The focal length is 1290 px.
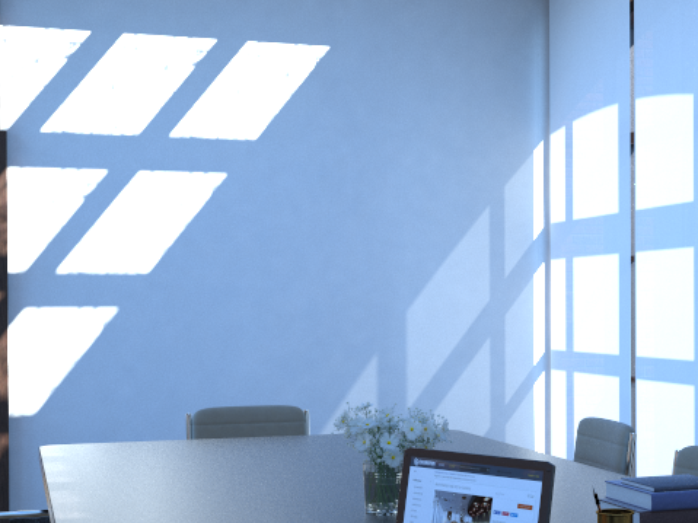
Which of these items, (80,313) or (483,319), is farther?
(483,319)

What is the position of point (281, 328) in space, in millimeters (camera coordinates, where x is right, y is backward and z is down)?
(-429, -8439, 437)

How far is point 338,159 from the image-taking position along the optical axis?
8.58m

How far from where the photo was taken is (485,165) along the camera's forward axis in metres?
8.82

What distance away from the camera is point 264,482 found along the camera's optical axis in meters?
4.15

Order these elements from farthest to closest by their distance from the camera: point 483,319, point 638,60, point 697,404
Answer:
point 483,319 → point 638,60 → point 697,404

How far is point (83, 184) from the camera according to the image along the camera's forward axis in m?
8.17

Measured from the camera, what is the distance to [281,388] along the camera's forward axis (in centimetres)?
843

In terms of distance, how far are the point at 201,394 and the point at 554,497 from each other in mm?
4823

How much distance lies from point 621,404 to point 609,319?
1.77 ft

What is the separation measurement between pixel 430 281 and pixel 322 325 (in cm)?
80

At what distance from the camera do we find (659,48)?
7311mm

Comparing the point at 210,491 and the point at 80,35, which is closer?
the point at 210,491

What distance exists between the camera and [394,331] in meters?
8.62

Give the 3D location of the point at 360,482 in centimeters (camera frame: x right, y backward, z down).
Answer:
(4, -411, 71)

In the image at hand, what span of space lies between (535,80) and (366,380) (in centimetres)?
239

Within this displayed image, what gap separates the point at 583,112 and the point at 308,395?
2567 millimetres

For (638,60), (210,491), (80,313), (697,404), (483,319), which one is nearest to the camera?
(210,491)

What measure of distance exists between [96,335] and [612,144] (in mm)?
3399

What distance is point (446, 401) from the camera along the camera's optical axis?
8.70 metres

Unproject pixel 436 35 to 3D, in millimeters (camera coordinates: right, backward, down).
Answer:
(595, -8771, -1523)

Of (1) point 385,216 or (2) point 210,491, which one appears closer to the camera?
(2) point 210,491

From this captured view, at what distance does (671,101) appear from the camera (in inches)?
282
